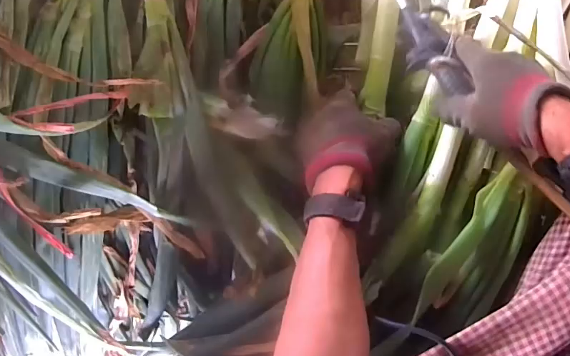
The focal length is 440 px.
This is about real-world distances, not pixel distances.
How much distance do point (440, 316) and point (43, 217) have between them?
1.410 ft

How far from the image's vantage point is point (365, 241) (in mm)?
438

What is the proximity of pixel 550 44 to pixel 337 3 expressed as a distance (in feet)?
1.690

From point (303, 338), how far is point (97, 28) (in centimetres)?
37.2

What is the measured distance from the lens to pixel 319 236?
0.384m

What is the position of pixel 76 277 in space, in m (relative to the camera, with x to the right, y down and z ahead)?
(-0.240, 0.122, 0.457)

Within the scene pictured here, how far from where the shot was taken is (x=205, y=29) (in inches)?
20.90

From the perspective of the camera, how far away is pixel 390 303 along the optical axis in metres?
0.487

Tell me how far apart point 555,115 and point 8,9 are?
0.507 m

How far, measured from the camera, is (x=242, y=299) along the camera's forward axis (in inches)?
18.82

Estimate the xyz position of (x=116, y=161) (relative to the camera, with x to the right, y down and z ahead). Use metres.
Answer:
(-0.195, -0.013, 0.482)

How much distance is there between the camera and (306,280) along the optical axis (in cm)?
36.5

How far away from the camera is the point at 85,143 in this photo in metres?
0.446

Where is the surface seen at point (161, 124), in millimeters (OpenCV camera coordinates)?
(-134, -54, 460)

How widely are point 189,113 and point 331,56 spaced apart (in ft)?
0.667

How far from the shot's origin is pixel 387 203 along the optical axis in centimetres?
46.0

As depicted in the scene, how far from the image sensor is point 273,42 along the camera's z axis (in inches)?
21.11
